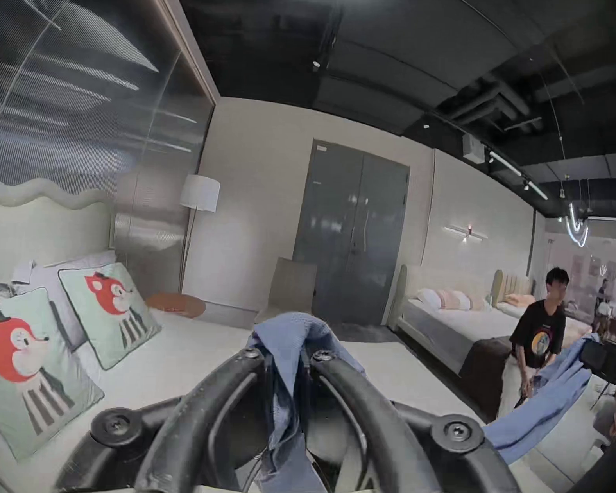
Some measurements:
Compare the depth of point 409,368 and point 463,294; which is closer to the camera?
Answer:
Point 409,368.
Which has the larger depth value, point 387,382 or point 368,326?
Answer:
Point 368,326.
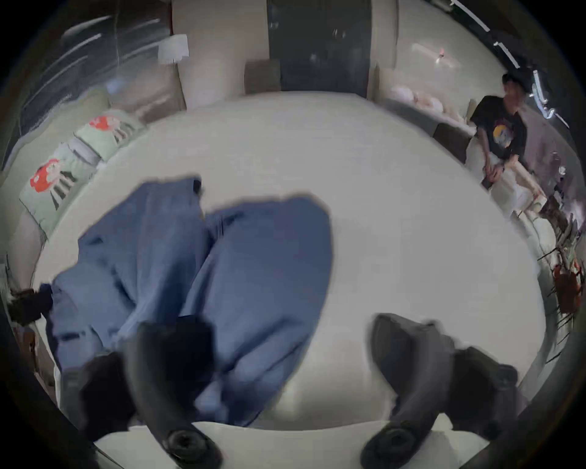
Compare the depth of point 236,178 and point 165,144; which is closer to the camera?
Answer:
Point 236,178.
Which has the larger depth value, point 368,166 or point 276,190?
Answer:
Point 368,166.
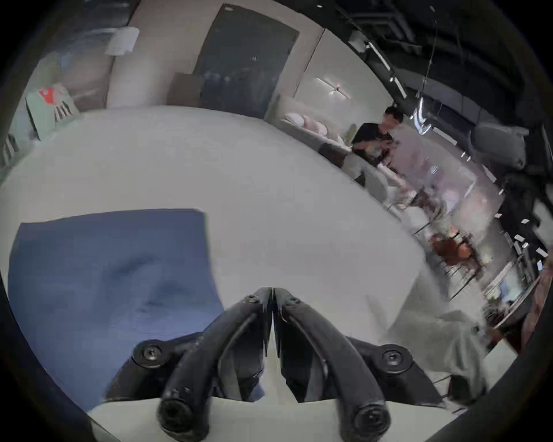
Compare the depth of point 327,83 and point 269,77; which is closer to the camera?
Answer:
Point 269,77.
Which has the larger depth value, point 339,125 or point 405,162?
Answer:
Point 405,162.
